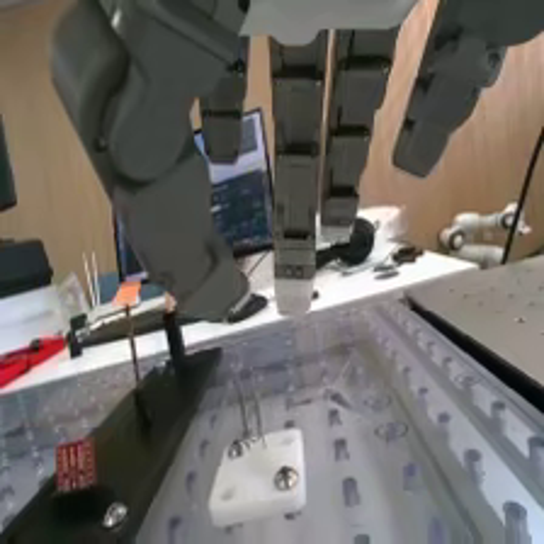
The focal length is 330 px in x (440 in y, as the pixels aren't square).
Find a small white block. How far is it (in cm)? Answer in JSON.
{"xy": [253, 484], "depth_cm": 13.7}
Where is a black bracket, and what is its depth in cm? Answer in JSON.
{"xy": [159, 418], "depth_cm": 21.2}
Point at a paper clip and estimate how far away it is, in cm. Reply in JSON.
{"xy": [258, 416], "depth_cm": 20.2}
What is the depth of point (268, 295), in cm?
87.3
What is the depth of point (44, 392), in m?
0.36
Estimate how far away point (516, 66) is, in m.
2.49
